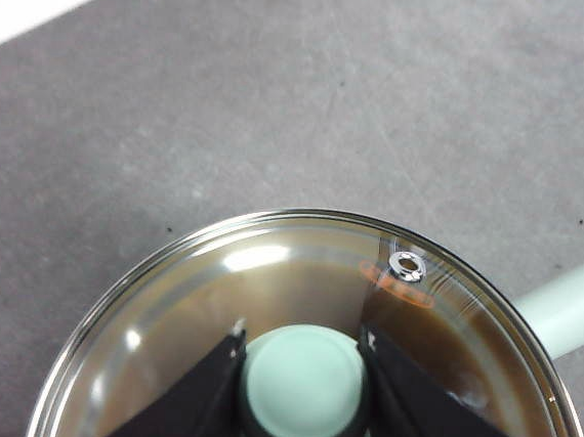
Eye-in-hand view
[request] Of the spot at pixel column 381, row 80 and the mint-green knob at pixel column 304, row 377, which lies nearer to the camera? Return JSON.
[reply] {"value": "mint-green knob at pixel column 304, row 377"}
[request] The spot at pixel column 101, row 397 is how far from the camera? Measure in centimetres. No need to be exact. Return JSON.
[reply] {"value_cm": 14}
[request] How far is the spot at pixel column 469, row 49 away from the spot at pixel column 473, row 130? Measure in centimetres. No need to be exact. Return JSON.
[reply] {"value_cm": 12}
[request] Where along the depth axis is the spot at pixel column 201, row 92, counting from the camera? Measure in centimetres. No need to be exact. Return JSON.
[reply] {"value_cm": 44}
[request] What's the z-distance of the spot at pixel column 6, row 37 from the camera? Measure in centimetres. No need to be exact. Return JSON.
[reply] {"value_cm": 48}
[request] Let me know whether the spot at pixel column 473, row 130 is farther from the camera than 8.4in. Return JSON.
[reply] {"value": true}
